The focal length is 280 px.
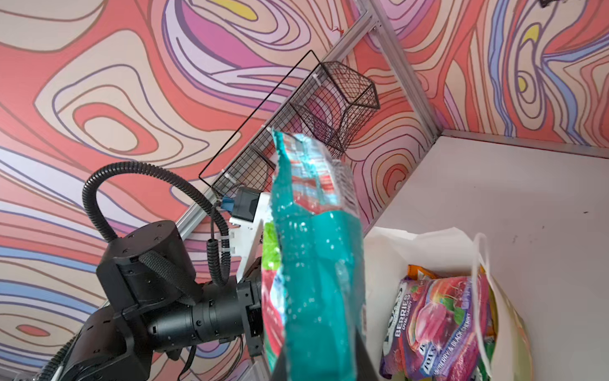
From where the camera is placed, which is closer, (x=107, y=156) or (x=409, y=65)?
(x=107, y=156)

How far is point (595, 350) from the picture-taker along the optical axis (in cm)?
36.5

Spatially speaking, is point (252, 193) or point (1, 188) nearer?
point (252, 193)

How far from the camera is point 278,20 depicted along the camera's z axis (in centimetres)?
59.2

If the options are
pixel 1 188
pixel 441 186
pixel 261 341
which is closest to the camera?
pixel 261 341

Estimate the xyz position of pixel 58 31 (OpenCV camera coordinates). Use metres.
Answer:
(-0.397, -0.244, 0.460)

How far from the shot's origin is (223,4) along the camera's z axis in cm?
54.3

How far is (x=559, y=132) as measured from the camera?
0.553 metres

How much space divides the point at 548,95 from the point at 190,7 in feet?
2.337

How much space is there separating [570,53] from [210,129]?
0.673 meters

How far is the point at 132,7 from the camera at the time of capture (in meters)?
0.490

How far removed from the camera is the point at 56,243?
541mm

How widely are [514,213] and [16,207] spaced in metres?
0.905

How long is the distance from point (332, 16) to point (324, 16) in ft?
0.075

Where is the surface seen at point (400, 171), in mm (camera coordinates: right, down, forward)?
(297, -55, 845)

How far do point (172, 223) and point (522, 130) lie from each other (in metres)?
0.736

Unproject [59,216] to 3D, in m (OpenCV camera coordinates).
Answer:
(-0.441, 0.043, 0.531)

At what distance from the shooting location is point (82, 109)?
50.1cm

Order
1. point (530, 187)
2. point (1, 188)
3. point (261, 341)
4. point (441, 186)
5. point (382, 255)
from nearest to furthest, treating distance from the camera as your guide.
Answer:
1. point (261, 341)
2. point (382, 255)
3. point (1, 188)
4. point (530, 187)
5. point (441, 186)

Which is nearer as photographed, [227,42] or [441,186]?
[227,42]

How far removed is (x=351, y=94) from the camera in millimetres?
703

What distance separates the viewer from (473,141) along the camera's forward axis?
27.81 inches

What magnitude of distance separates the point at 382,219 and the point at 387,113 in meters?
0.279
